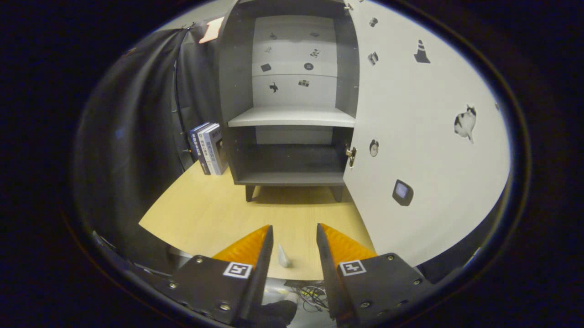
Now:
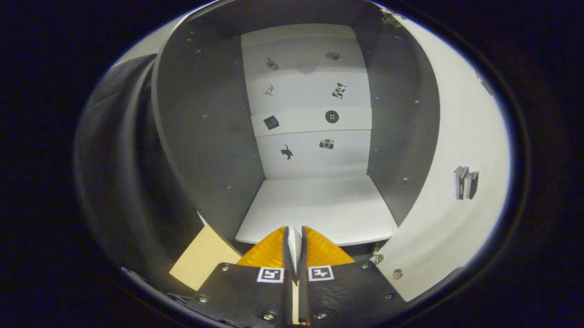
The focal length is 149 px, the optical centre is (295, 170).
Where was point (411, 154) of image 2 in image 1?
[355, 72]
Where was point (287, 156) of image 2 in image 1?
[273, 90]
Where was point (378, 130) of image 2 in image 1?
[340, 74]
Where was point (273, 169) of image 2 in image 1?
[261, 99]
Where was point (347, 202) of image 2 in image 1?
[317, 111]
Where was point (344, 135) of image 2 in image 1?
[316, 78]
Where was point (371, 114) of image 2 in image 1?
[337, 67]
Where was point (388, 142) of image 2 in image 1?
[345, 77]
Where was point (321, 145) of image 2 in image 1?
[300, 83]
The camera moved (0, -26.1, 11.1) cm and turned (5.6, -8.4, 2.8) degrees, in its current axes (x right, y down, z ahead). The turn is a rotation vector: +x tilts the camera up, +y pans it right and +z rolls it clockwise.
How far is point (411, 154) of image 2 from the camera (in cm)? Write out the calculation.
In image 1: (355, 72)
Lens distortion: too large to triangulate
Depth by eye ≈ 19.7 cm
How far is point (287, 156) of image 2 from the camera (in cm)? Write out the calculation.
In image 1: (273, 90)
Lens distortion: too large to triangulate
Depth by eye ≈ 45.2 cm
